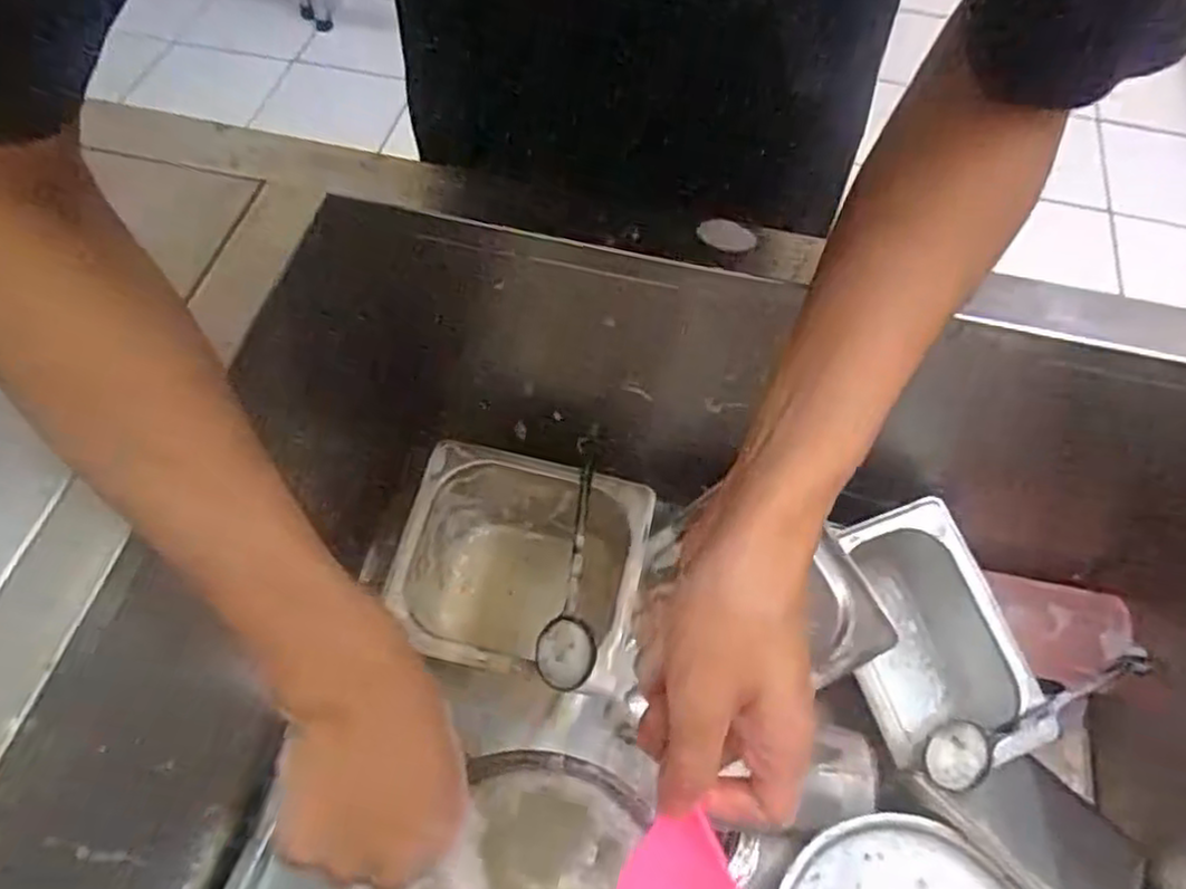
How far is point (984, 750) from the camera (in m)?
0.515
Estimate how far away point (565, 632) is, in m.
0.558
